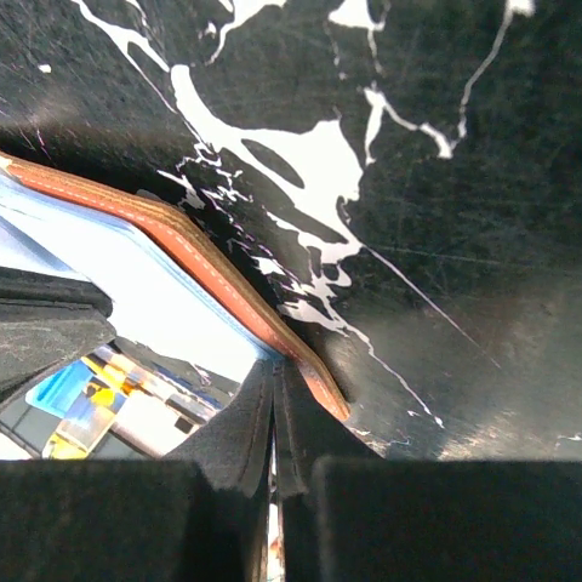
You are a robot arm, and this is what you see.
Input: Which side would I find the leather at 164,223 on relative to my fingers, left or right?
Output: Left
